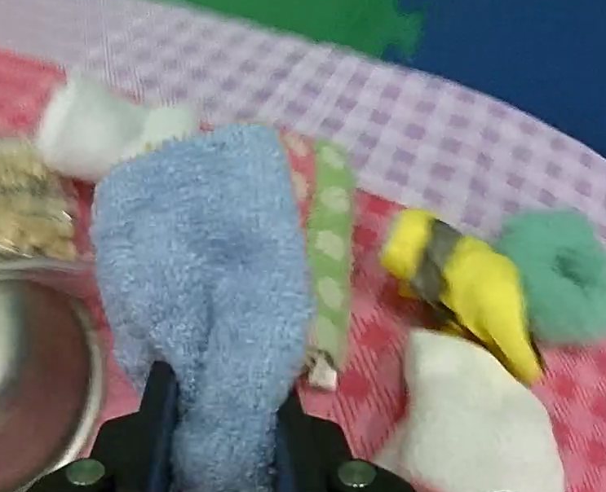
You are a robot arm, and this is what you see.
<question>What's the z-distance of the white sock at column 473, row 438 from the camera in metres?</question>
<answer>0.155</answer>
<question>Is the distance from the camera to the green scrunchie at column 563, row 287 greater than the distance to the snack packet at column 16, row 202? Yes or no?</question>
<answer>yes</answer>
<question>How distant is the spot at pixel column 172, row 15 from the snack packet at column 16, row 202 in metres?</question>
<answer>0.273</answer>
<question>The fluffy light blue cloth at column 204, row 251 is how far from the camera in metres?</question>
<answer>0.108</answer>
